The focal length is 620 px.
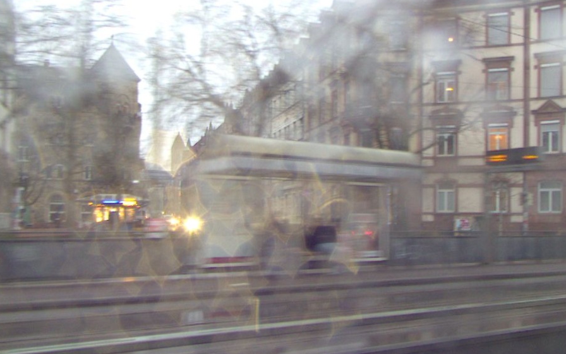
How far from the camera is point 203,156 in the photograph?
12.8 meters

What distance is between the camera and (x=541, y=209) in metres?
41.8

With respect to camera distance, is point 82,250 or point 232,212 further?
point 232,212

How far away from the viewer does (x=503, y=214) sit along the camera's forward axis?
42894 millimetres

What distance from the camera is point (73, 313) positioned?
9.13 meters

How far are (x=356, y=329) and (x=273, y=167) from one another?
4720 millimetres

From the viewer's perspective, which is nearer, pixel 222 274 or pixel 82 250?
pixel 82 250

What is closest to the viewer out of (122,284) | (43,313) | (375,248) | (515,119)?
(43,313)

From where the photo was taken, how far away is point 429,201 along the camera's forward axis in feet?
145

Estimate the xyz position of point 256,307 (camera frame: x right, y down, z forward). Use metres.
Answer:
(-0.57, 2.69, 13.19)

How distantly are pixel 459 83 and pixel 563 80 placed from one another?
251 inches

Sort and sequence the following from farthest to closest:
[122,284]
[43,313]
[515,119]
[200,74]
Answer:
[515,119], [200,74], [122,284], [43,313]

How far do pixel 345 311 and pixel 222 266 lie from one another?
11.3 ft

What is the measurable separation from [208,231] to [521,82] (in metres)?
35.3

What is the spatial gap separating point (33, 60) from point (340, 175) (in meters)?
14.8

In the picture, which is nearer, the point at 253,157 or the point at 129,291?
the point at 129,291

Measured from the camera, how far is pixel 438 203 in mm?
44267

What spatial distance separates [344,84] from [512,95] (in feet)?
39.0

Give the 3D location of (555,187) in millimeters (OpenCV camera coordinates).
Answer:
(17686, 712, 41892)

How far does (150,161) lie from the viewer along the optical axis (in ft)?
70.0

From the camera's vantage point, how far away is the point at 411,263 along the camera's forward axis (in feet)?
52.5

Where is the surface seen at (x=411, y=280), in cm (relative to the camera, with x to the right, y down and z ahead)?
(274, 214, 1348)

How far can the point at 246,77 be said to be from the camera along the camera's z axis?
27.2m
